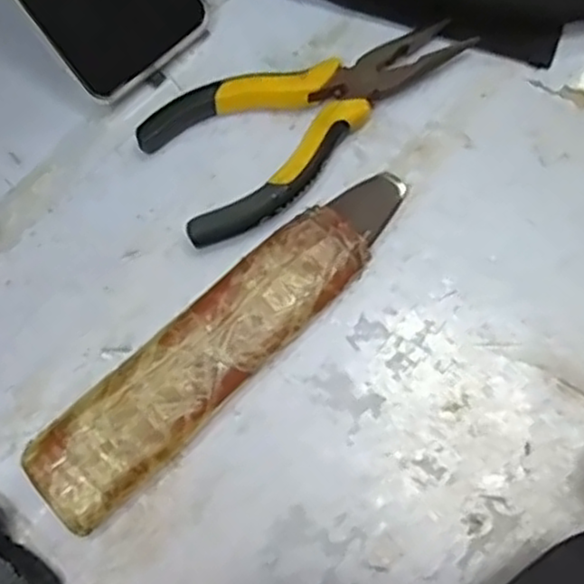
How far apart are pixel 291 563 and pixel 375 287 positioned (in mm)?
113

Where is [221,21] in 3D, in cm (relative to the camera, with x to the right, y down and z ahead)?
(-3.5, -13.7, 35.4)

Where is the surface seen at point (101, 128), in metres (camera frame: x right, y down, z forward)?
(-0.091, -0.078, 0.333)

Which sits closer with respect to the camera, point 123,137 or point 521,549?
point 521,549

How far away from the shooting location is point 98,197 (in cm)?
32.3

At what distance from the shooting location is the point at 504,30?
13.61 inches

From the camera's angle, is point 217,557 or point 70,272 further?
point 70,272

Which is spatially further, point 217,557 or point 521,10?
point 521,10

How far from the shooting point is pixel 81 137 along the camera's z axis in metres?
0.331

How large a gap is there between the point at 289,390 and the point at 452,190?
0.113 m

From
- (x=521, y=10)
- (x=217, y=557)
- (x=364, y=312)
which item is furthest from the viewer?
(x=521, y=10)

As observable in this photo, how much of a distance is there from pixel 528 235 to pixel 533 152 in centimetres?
4.0

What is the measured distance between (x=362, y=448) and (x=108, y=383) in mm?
101

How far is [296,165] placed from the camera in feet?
1.024

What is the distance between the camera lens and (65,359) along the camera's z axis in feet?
0.985

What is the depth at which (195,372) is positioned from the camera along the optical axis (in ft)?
0.925

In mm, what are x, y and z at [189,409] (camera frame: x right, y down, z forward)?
(-40, 45, 279)

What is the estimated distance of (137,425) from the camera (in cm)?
27.4

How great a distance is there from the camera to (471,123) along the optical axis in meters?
0.338

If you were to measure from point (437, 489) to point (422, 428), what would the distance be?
0.073 ft

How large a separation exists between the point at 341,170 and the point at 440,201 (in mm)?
45

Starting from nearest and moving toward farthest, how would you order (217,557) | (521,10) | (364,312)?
(217,557) < (364,312) < (521,10)

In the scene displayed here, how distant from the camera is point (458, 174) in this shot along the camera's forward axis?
330mm
